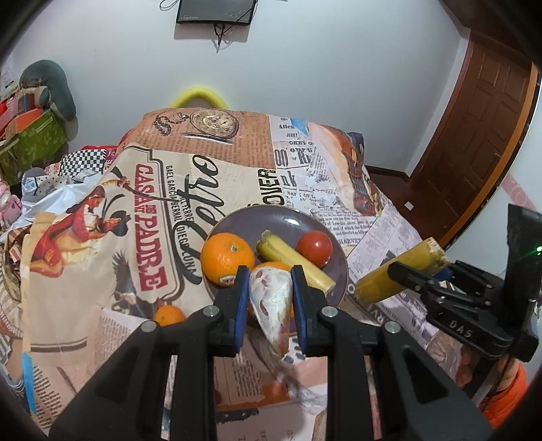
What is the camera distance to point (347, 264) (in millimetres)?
276

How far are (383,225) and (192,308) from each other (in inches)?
14.71

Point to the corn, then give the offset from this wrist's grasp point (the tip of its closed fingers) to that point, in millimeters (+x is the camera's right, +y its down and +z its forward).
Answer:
(386, 280), offset (115, 27, 48)

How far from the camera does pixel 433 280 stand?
0.13 m

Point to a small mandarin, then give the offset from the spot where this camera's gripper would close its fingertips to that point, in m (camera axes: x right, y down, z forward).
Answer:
[169,314], offset (-0.104, 0.063, 0.048)

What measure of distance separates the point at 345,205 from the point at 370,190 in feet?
0.38

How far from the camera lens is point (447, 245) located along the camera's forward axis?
3.233 feet

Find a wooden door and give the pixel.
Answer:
(481,129)

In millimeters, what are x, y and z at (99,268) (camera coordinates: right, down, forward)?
(-218, 63, 190)

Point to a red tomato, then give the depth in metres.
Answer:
(314,248), 0.258 metres

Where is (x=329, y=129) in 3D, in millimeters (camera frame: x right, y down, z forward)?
(176, -270, 572)

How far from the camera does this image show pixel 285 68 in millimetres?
1019

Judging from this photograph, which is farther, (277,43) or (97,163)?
(277,43)

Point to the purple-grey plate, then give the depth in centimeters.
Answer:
[264, 221], 31.4 centimeters

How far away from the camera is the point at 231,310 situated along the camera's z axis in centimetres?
8.1

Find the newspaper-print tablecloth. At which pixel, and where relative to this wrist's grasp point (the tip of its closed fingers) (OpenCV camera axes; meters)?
(339, 204), offset (0.144, -0.066, 0.295)

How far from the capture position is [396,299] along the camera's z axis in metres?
0.27

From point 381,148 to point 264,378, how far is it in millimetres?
1971

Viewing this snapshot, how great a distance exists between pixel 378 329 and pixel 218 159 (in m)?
0.42

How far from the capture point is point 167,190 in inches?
13.17

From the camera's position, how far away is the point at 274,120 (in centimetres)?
55.6

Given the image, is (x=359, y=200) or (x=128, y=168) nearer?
(x=128, y=168)

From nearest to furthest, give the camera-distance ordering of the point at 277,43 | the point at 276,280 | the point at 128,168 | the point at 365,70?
the point at 276,280 < the point at 128,168 < the point at 277,43 < the point at 365,70
